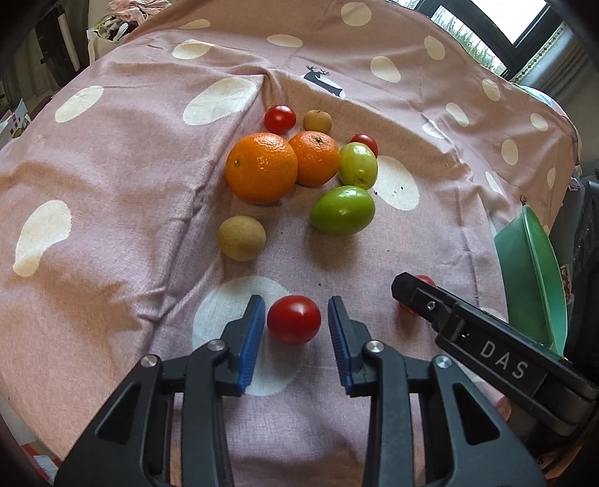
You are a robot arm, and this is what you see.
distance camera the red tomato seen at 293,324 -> I'd say 10cm.
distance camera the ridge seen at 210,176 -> I'd say 12cm.
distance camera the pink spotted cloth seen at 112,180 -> I'd say 12cm.
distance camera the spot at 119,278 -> I'd say 8cm.
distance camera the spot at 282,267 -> I'd say 14cm.
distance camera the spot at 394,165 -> I'd say 22cm.
